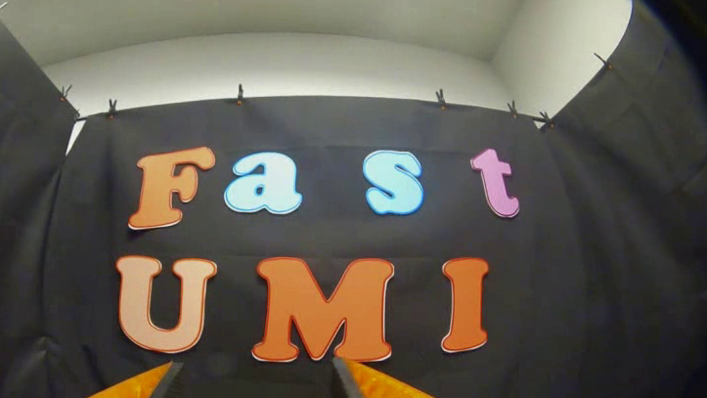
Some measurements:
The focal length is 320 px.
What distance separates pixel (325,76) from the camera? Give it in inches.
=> 96.7
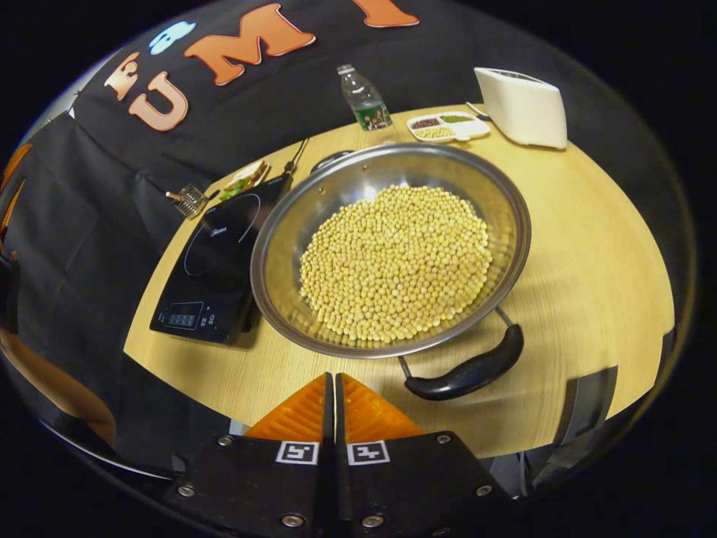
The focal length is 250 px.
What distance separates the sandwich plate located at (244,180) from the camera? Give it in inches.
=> 19.4
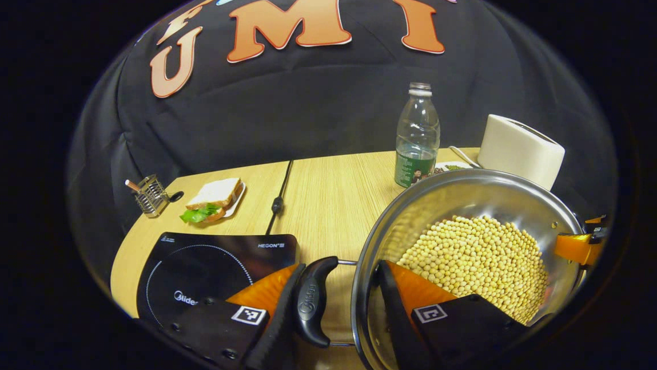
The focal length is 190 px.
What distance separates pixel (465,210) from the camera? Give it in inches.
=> 7.1
